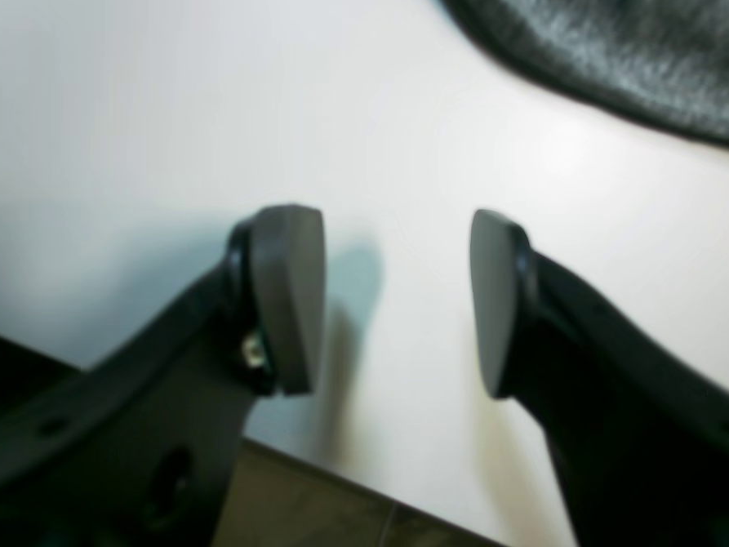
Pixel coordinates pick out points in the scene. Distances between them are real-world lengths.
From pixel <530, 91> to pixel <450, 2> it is 0.04 metres.
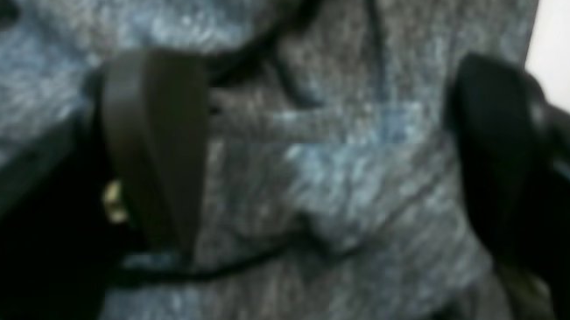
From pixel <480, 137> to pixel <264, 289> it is 0.05 metres.
